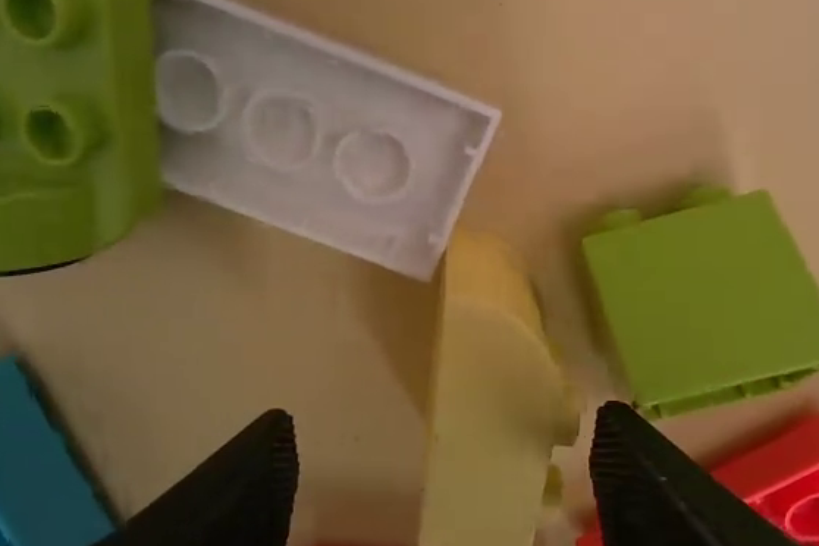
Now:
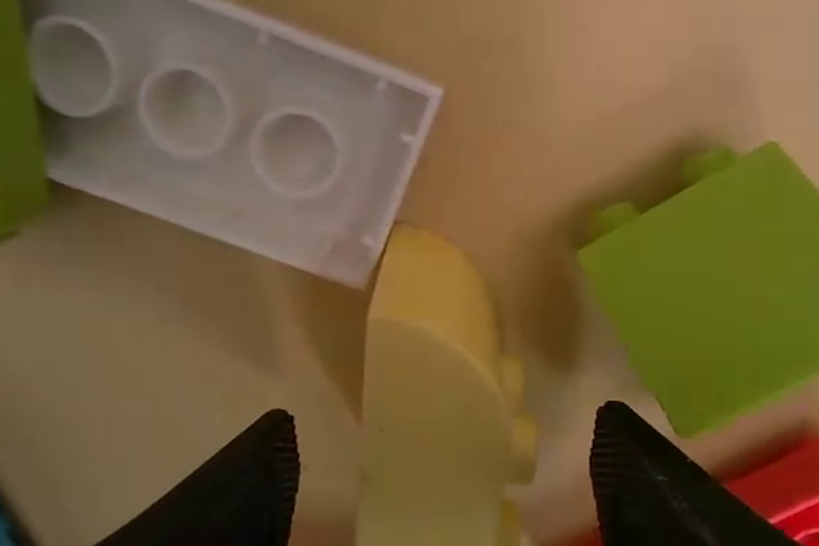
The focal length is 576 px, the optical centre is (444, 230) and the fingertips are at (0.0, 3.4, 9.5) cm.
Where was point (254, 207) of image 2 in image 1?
[336, 211]
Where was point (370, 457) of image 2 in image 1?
[440, 419]
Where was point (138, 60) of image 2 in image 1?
[244, 87]
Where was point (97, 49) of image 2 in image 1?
[210, 76]
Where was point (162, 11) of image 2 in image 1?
[267, 45]
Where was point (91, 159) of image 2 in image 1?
[200, 169]
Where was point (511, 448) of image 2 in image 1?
[556, 415]
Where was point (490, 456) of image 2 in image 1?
[539, 422]
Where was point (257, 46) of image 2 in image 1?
[345, 75]
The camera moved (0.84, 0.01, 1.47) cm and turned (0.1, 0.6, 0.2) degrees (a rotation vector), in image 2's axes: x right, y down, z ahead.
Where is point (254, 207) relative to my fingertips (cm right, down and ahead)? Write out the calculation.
Same point in image 1: (336, 211)
Lens distortion: small
With the camera's turn undone = (336, 211) rotated by (-0.1, -0.6, -0.2) degrees = (330, 212)
Shift in x = 330 - 254 = 76 px
Pixels from centre = 330 - 444 = -114 px
Depth = (focal length * move right - pixels from centre * move ahead) / shift = (576 * 0.84 - (-114) * 1.47) / 76 = (483.84 - (-167.58)) / 76 = 651.42 / 76 = 8.6 cm
Right of the camera = (x - centre x) * depth / focal length = (254 - 444) * 8.6 / 576 = -2.8 cm
Down from the camera = (y - centre y) * depth / focal length = (207 - 230) * 8.6 / 576 = -0.3 cm
Offset = (right, down, depth) - fingertips = (-2.8, -0.3, 8.6) - (0.0, 3.4, 9.5) = (-2.8, -3.7, -0.9) cm
Would the fingertips close on that exact spot? no
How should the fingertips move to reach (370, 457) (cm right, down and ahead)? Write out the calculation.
Same point in image 1: (440, 419)
Lens distortion: small
With the camera's turn undone = (440, 419) rotated by (-0.1, -0.6, -0.2) degrees = (435, 420)
Shift in x = 435 - 370 = 65 px
Pixels from centre = 435 - 444 = -9 px
Depth = (focal length * move right - pixels from centre * move ahead) / shift = (576 * 0.84 - (-9) * 1.47) / 65 = (483.84 - (-13.23)) / 65 = 497.07 / 65 = 7.6 cm
Right of the camera = (x - centre x) * depth / focal length = (370 - 444) * 7.6 / 576 = -1.0 cm
Down from the camera = (y - centre y) * depth / focal length = (457 - 230) * 7.6 / 576 = 3.0 cm
Offset = (right, down, depth) - fingertips = (-1.0, 3.0, 7.6) - (0.0, 3.4, 9.5) = (-1.0, -0.4, -1.9) cm
Would the fingertips close on that exact spot? maybe
